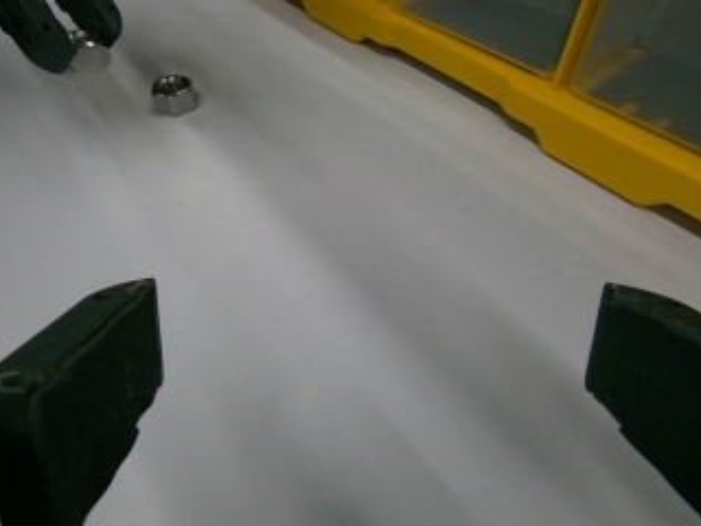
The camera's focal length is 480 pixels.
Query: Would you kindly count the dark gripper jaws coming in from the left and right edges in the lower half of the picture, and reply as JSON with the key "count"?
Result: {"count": 2}
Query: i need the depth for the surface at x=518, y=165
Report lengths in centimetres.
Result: The camera depth at the surface at x=518, y=165 is 22.7 cm.
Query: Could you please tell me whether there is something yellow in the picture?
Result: Yes, there is.
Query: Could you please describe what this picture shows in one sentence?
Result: A pale surface is seen between two dark gripper jaws, with a shiny metal hex nut near the upper left, another dark gripper holding a small metal piece in the corner, and part of a yellow-framed container with clear panels at the upper right.
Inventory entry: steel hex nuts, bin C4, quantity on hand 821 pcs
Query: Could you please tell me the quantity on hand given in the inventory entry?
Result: 821 pcs
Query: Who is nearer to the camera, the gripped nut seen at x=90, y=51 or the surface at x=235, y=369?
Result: Between the gripped nut seen at x=90, y=51 and the surface at x=235, y=369, the one more in the foreground is the surface at x=235, y=369.
